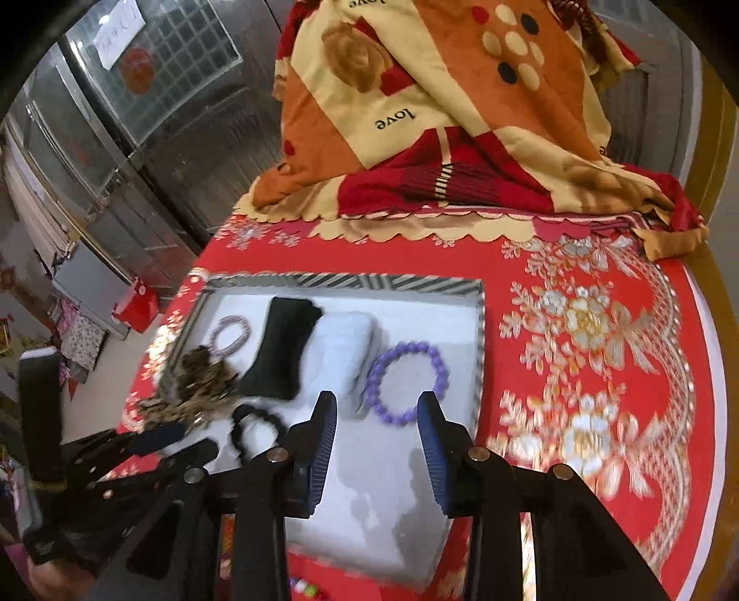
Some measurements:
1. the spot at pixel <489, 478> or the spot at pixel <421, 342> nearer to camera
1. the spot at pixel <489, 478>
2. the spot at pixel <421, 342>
1.
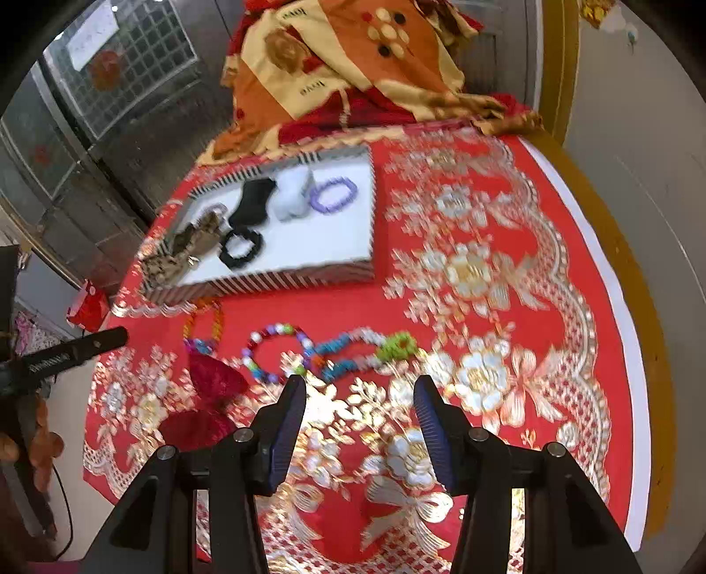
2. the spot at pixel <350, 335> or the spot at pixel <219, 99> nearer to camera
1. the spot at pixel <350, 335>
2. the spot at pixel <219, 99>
1.
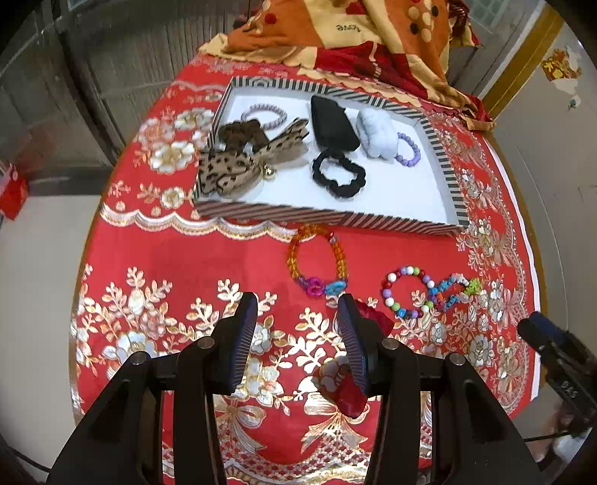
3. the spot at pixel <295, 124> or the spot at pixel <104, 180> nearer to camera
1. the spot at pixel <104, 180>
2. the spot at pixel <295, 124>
2.
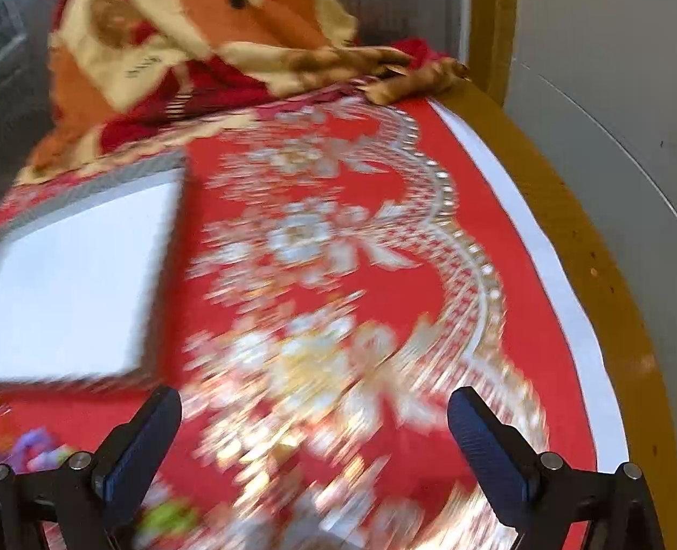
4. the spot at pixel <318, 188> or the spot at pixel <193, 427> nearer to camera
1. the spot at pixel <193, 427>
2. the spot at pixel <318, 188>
1.
